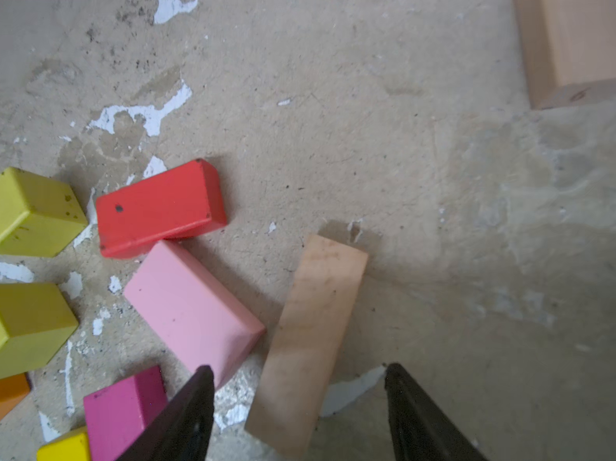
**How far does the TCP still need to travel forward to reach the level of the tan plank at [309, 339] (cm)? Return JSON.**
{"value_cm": 1.0}

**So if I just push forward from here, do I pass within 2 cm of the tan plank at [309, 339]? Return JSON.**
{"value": true}

